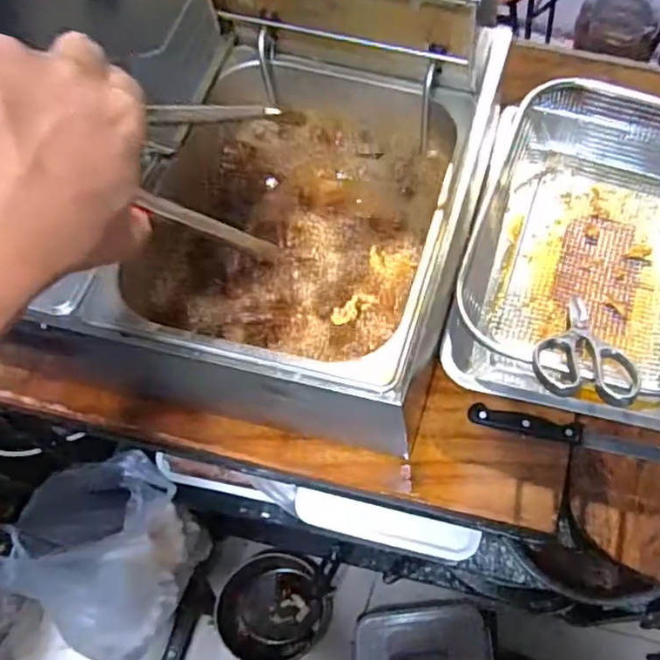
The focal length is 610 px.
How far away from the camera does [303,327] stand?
22.97 inches

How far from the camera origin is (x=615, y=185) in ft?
2.41

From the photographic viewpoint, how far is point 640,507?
0.54 metres

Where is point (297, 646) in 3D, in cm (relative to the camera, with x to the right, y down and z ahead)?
(-6.9, 73.2, 136.6)

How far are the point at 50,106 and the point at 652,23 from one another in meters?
2.70

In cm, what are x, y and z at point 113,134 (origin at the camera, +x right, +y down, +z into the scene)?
(-9.4, -8.7, 33.0)

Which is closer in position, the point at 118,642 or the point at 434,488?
the point at 434,488

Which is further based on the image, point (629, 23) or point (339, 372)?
point (629, 23)

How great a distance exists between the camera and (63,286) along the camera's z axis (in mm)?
581

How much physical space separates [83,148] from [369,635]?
3.742 feet

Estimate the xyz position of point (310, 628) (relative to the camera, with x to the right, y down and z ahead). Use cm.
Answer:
(-4.0, 69.6, 137.8)

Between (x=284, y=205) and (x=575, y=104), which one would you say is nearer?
(x=284, y=205)

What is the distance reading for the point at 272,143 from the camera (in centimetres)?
70.1

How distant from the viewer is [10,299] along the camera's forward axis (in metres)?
0.30

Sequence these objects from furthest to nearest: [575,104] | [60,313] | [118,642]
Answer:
[118,642] → [575,104] → [60,313]

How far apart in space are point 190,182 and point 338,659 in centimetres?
115.3

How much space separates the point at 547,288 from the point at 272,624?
1088 millimetres

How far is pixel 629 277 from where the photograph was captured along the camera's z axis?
2.160ft

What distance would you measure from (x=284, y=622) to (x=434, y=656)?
0.38m

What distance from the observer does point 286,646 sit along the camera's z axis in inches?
53.89

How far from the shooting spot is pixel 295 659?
1.36 metres

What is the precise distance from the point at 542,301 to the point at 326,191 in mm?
257

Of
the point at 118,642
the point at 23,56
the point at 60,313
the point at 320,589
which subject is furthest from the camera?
the point at 320,589
